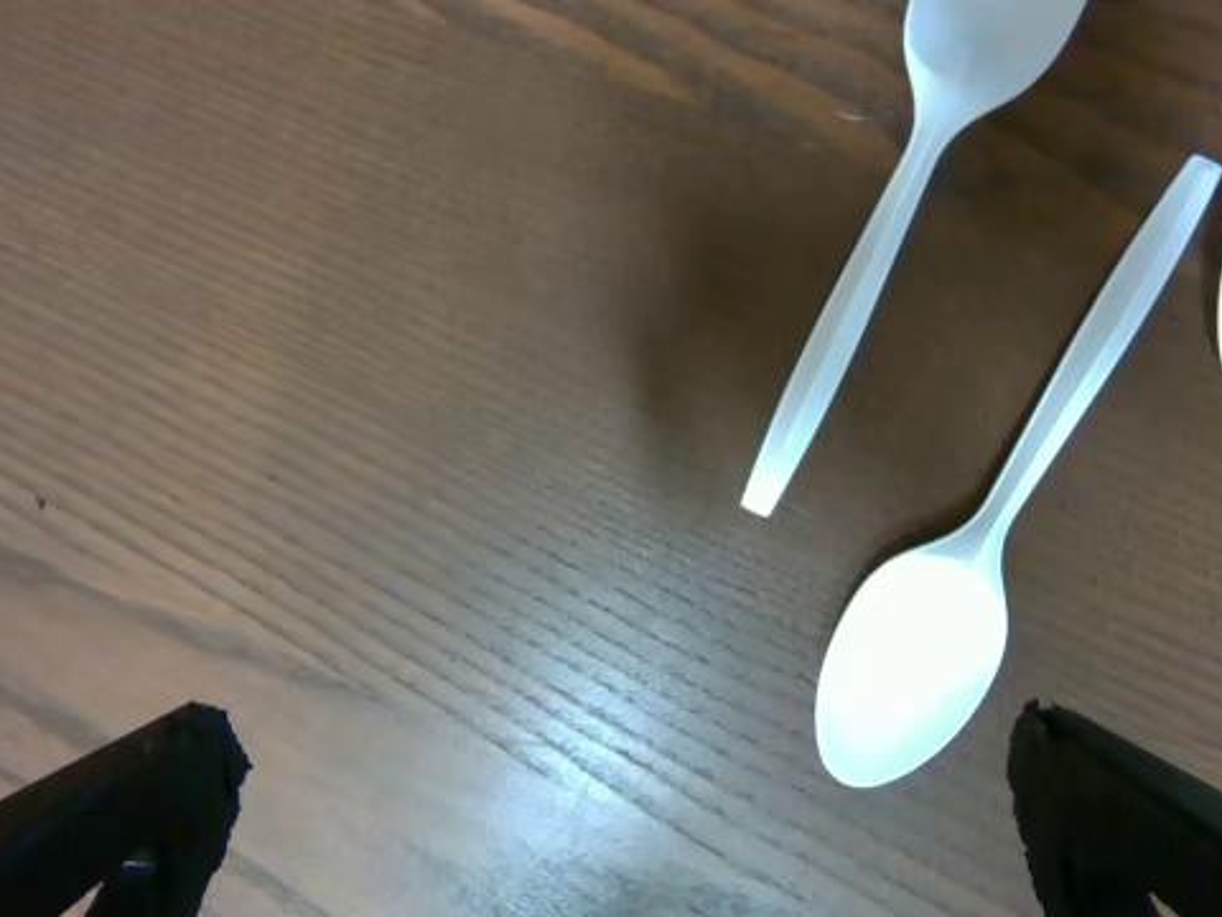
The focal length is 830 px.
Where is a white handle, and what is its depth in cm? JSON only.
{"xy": [1149, 263], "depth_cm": 19.3}
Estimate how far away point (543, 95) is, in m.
0.219
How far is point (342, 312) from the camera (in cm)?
23.1
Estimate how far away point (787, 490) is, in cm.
21.0
